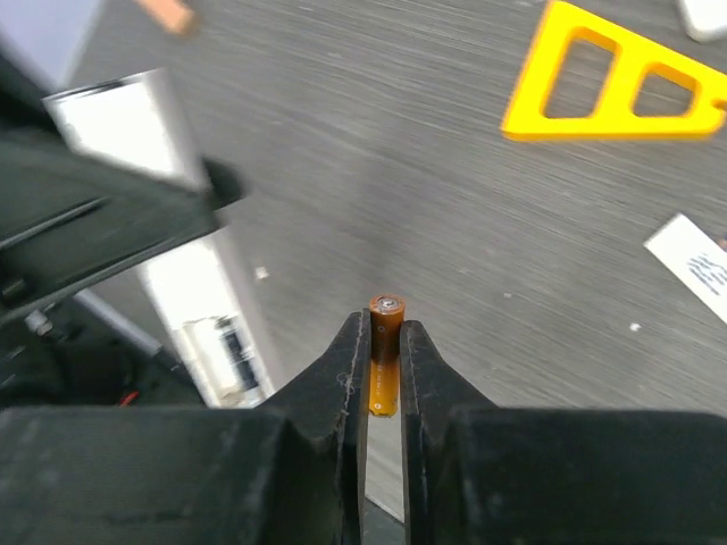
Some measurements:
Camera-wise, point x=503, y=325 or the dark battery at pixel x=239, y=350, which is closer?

The dark battery at pixel x=239, y=350.

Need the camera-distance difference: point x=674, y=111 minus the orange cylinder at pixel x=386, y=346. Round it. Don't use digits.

Sixteen centimetres.

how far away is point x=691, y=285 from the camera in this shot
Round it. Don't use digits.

Twenty-eight centimetres.

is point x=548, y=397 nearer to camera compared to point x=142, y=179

No.

